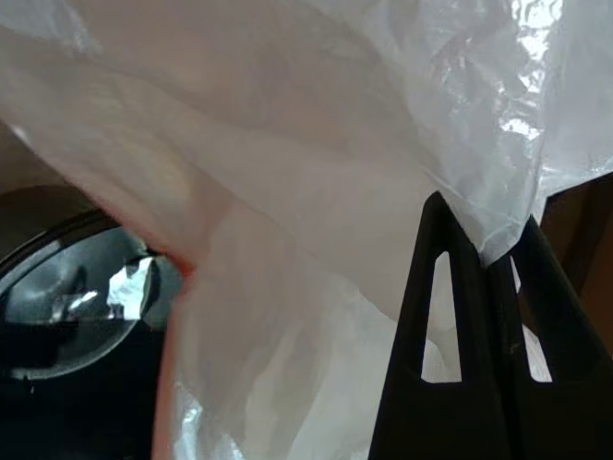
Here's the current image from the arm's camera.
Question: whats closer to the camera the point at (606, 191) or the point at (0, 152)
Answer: The point at (0, 152) sits closer.

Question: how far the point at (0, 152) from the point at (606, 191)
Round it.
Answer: About 99 cm, straight-line.

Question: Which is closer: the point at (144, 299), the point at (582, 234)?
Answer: The point at (144, 299) is closer.

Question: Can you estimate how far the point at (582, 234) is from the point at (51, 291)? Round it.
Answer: Around 92 cm.

